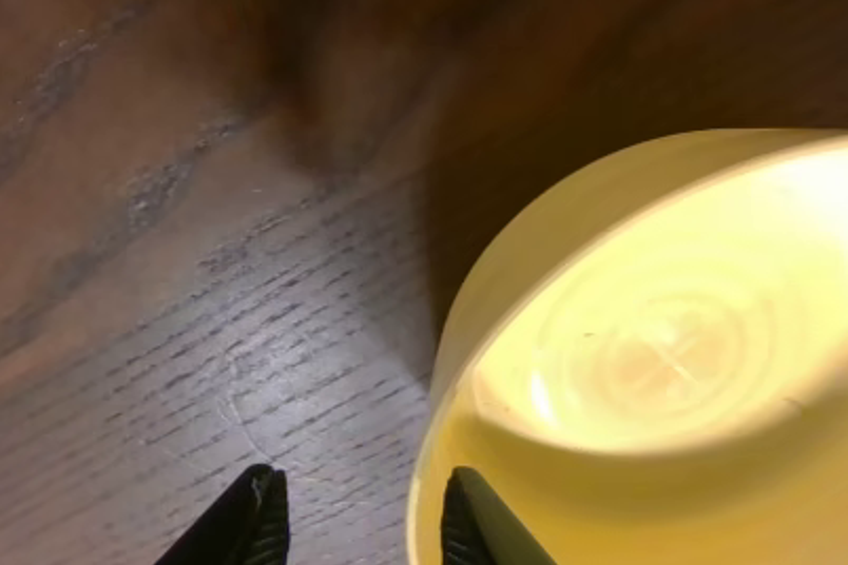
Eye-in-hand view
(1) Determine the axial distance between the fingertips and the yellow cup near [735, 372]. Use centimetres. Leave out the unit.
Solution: 5.0
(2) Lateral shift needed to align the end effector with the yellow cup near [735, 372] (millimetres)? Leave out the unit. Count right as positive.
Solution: 80
